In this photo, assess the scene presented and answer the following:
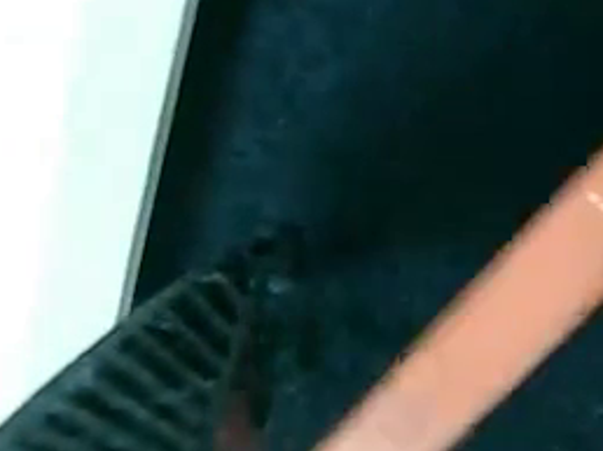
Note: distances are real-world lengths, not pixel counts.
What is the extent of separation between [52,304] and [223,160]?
0.101 feet

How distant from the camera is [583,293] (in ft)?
0.33

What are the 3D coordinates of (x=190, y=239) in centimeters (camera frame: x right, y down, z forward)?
(-1.3, 0.2, 12.9)

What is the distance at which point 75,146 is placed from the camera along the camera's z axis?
0.12 metres

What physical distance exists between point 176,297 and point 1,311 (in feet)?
0.11

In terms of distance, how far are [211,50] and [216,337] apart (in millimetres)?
31

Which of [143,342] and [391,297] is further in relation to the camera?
[391,297]

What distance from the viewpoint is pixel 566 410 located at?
137 millimetres

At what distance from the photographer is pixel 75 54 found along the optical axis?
0.12m

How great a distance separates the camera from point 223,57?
0.378ft

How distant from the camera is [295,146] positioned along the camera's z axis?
0.12 meters

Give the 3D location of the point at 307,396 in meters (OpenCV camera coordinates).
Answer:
(0.001, 0.022, 0.140)

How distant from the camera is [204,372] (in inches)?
4.09

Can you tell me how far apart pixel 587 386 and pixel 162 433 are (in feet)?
0.20

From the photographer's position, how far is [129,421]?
0.324 ft

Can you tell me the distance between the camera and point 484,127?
11.6cm

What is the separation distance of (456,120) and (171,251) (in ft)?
0.13

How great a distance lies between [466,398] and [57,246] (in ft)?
0.17

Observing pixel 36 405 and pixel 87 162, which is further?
pixel 87 162

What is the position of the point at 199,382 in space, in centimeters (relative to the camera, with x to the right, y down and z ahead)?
(-0.9, 1.5, 10.3)
